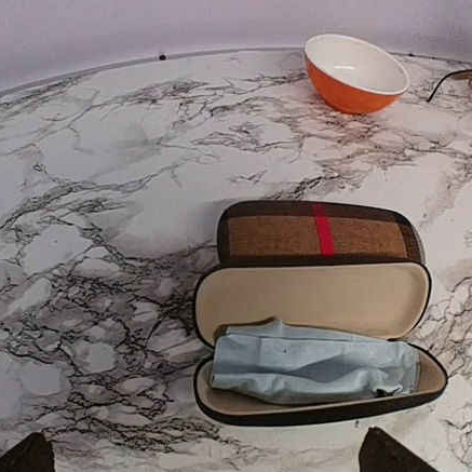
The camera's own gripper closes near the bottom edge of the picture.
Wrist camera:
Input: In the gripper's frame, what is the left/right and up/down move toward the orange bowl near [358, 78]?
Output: The in-plane displacement from the gripper axis to the orange bowl near [358, 78] amounts to 7 inches right and 5 inches up.
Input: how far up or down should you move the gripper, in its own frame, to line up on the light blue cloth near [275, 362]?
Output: The up/down move of the end effector in its own frame that lines it up with the light blue cloth near [275, 362] is 2 inches down.
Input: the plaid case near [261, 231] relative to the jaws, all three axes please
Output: Right by 1 inch, up by 0 inches, forward by 6 inches.
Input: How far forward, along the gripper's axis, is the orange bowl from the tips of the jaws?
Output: 14 inches.
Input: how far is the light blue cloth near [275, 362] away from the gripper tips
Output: 5 inches.
